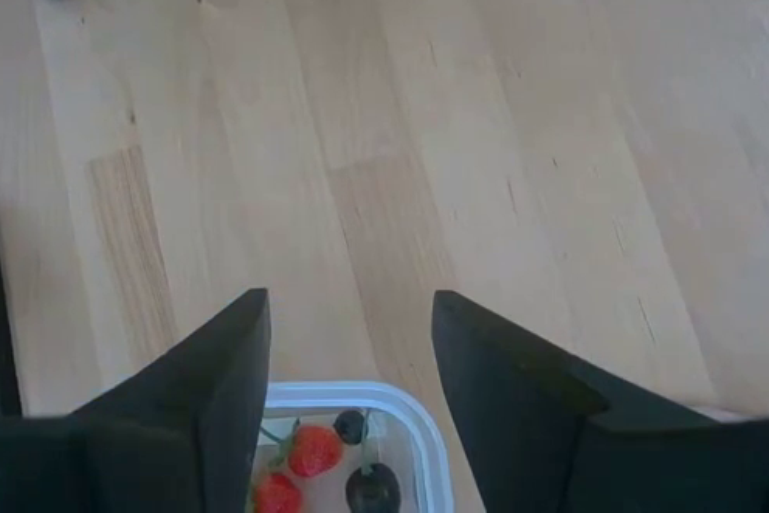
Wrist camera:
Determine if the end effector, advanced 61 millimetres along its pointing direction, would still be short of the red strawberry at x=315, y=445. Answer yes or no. Yes
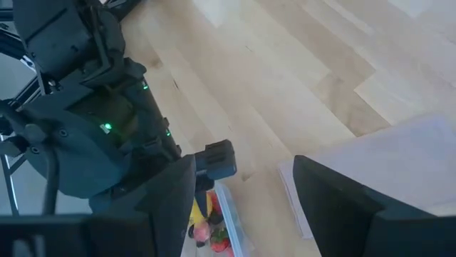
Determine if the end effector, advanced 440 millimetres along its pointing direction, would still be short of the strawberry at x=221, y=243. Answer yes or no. No
